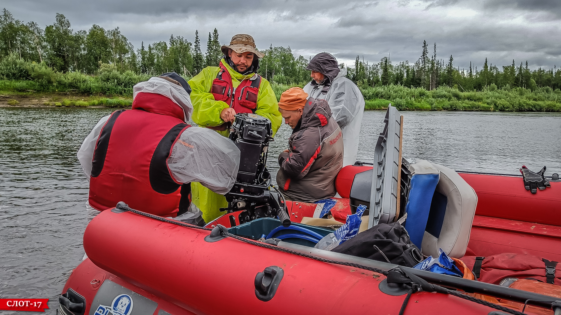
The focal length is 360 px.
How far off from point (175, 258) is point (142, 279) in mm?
272

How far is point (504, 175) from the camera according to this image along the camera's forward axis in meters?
2.76

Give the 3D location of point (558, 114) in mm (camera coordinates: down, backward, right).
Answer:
(-3351, -28203, 21674)

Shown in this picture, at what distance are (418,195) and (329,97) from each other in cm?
262

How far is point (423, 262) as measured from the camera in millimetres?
1413

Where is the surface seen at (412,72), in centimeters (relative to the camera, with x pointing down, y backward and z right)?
(-1561, -6612, 2411)

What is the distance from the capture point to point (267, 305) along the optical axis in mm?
1286

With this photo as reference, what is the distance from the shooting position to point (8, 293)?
9.37ft

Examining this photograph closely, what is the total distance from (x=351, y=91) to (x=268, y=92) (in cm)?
126

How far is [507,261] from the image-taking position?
5.76ft

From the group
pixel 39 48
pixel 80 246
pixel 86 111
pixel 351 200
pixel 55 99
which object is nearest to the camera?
pixel 351 200

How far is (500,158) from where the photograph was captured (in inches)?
341

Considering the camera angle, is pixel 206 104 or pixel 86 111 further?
pixel 86 111

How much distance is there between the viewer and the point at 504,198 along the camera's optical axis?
8.24 ft

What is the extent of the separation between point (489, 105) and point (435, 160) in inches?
1298

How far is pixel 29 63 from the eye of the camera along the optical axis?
1257 inches

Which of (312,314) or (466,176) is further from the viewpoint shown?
(466,176)

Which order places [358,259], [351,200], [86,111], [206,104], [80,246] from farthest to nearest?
[86,111]
[80,246]
[206,104]
[351,200]
[358,259]

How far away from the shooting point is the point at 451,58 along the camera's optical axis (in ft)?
260

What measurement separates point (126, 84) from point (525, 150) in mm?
30270

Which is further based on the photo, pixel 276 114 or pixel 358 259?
pixel 276 114

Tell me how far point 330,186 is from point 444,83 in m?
74.1

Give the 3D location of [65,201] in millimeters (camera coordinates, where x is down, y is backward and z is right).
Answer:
(616, -5086, -3024)
